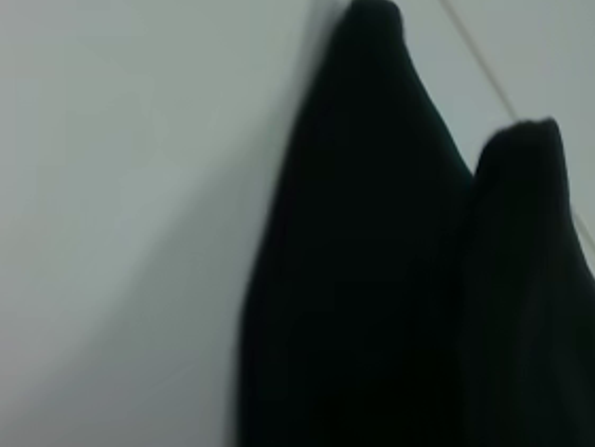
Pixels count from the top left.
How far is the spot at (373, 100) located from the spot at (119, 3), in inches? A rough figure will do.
Roughly 3 in
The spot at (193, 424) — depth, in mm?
Roughly 202 mm
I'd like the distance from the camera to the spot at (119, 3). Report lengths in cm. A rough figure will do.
Roughly 22 cm
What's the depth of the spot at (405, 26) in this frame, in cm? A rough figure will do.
Roughly 33 cm
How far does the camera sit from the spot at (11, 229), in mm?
Roughly 182 mm
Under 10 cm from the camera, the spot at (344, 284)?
No
